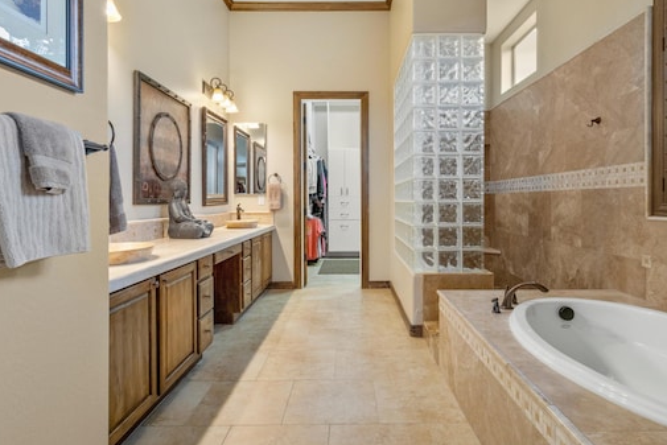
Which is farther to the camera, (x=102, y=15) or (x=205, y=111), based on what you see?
(x=205, y=111)

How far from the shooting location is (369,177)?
3.99 meters

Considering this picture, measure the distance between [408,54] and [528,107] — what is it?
48.7 inches

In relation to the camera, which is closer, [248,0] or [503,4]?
[503,4]

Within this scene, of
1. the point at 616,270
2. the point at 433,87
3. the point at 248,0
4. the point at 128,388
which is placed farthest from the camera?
the point at 248,0

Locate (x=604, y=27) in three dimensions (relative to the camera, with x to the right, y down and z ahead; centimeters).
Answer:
(171, -123, 207)

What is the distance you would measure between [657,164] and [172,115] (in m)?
3.20

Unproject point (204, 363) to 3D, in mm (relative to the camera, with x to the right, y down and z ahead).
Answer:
(-817, 892, 2368)

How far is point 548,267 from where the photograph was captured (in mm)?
2701

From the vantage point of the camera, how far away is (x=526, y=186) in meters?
3.05

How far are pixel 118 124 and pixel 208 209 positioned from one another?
1378 mm

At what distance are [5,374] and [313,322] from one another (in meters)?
2.32

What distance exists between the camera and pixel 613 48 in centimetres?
199

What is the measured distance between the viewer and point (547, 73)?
2.70 meters

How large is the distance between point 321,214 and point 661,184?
529 cm

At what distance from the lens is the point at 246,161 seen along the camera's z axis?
13.2 ft

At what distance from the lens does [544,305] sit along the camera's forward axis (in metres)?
1.82

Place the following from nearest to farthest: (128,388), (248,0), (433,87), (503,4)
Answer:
(128,388)
(433,87)
(503,4)
(248,0)

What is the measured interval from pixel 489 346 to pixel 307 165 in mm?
3241

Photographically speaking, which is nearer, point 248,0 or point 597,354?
point 597,354

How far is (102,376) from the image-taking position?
121cm

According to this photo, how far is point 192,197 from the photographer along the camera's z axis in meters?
3.16

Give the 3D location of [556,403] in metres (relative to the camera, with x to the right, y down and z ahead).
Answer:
(0.63, 0.51, 0.99)
